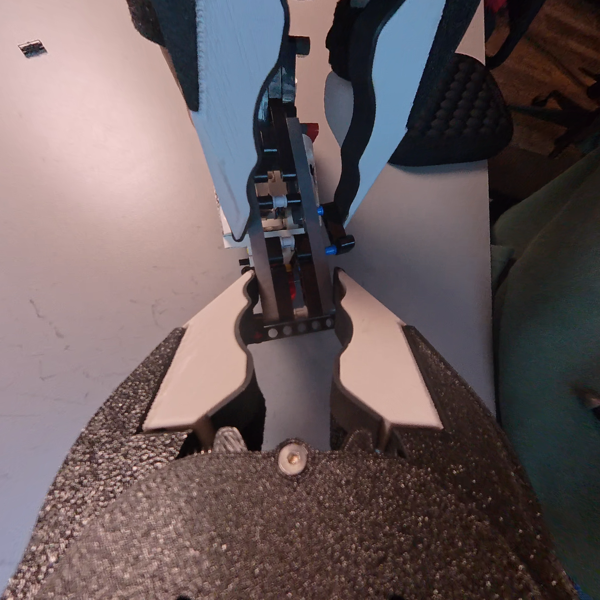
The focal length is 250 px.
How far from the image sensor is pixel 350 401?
0.228 ft

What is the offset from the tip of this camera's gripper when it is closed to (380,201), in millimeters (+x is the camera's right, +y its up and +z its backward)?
(76, 79, -87)

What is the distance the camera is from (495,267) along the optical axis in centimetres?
24.8

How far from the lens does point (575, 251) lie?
18.5cm

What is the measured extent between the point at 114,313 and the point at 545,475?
0.331m

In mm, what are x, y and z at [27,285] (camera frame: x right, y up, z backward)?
(-180, 9, -166)

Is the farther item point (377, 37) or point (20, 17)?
point (20, 17)

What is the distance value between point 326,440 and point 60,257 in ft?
0.743

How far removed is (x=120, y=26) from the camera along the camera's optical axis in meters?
0.221

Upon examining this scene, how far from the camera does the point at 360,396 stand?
6.9cm

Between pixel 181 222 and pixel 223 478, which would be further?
pixel 181 222

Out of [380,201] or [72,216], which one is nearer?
[72,216]

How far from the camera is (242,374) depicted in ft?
0.246

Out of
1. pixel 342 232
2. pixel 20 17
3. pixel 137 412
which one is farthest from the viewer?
pixel 20 17

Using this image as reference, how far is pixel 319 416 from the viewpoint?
0.186 metres

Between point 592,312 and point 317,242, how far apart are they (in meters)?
0.194

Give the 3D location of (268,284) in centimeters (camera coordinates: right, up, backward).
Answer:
(-1.6, 0.8, -13.1)

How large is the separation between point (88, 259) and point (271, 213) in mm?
137

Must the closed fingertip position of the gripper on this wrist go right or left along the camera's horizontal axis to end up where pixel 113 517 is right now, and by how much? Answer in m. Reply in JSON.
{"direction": "left", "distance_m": 0.033}

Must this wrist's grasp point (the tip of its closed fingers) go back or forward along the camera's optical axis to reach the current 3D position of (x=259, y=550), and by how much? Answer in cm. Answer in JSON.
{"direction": "back", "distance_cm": 11.2}

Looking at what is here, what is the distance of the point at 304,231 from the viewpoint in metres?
0.146

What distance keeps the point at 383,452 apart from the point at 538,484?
0.725 ft

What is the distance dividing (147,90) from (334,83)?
0.597ft

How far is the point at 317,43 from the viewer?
0.870ft

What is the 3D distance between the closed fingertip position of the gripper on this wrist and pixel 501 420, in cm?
21.2

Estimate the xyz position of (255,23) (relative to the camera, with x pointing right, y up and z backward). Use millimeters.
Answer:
(-13, 80, -73)

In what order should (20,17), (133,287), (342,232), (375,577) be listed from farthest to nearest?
1. (20,17)
2. (133,287)
3. (342,232)
4. (375,577)
